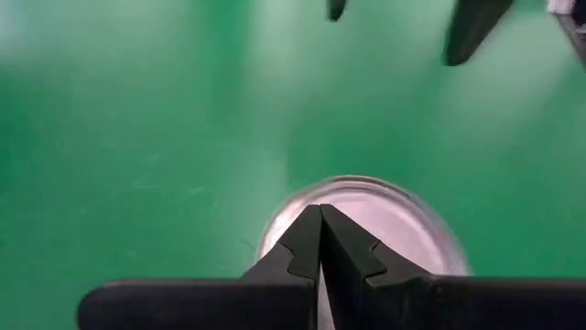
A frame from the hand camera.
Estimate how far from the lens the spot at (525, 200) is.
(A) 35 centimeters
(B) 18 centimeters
B
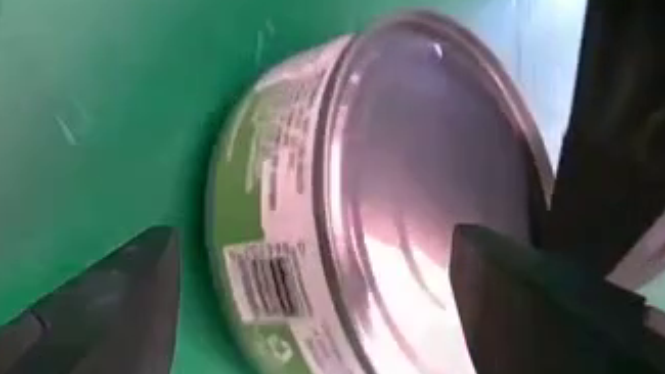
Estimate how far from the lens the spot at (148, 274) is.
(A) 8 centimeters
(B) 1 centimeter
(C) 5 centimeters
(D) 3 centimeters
A
